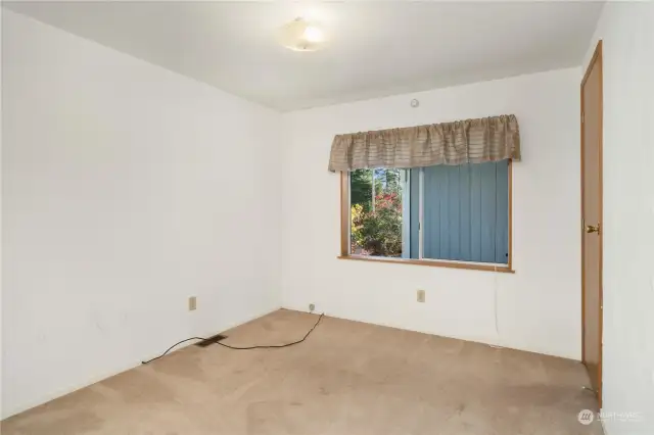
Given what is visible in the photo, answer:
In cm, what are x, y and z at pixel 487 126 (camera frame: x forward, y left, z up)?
(314, -134, 76)

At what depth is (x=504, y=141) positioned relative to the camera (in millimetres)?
3078

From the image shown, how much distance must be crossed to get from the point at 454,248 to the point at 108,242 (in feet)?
13.2

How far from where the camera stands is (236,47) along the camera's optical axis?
2559 mm

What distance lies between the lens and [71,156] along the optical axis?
7.82 ft

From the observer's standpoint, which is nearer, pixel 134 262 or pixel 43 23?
pixel 43 23

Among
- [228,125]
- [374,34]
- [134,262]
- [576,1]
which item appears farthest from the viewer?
[228,125]

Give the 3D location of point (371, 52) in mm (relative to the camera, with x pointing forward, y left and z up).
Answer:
(2633, -311, 1155)

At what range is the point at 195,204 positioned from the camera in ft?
10.7

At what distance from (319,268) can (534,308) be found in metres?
2.07

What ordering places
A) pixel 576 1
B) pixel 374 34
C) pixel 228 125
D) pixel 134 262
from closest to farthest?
pixel 576 1
pixel 374 34
pixel 134 262
pixel 228 125

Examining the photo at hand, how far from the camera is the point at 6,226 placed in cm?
209

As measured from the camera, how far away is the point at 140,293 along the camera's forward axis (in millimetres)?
2826

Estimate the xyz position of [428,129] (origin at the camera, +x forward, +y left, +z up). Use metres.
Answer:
(3.40, -0.92, 0.80)

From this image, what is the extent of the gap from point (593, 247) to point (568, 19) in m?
1.38

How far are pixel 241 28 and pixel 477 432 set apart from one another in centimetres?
263

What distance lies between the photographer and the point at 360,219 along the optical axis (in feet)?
13.9

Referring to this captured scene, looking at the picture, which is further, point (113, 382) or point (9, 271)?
point (113, 382)

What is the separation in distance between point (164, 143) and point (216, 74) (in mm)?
710

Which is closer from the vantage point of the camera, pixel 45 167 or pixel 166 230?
pixel 45 167

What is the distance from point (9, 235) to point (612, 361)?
3229 mm

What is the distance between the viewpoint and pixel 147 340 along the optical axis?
2.87m

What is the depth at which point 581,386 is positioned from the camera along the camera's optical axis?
244 centimetres
